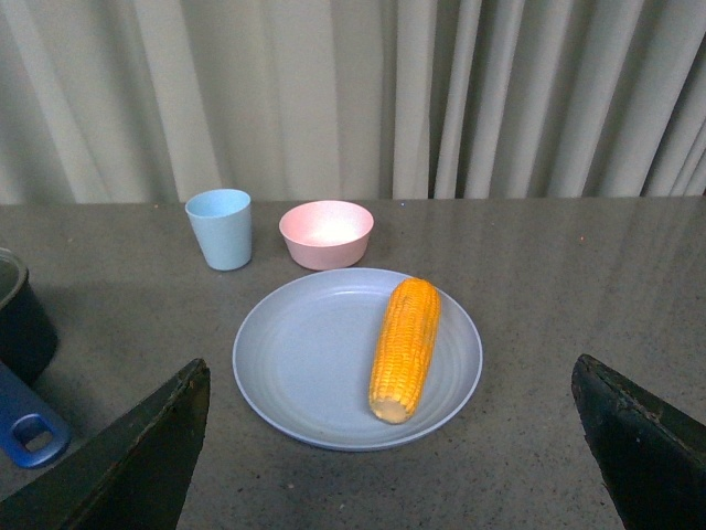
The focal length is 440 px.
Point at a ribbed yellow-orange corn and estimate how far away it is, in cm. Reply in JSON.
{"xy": [405, 348], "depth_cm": 36.6}
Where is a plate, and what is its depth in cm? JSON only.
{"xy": [298, 375], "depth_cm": 39.9}
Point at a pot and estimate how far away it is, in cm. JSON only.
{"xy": [17, 321], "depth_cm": 38.0}
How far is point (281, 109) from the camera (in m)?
0.641
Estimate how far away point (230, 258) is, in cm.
54.3
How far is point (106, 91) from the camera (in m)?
0.625
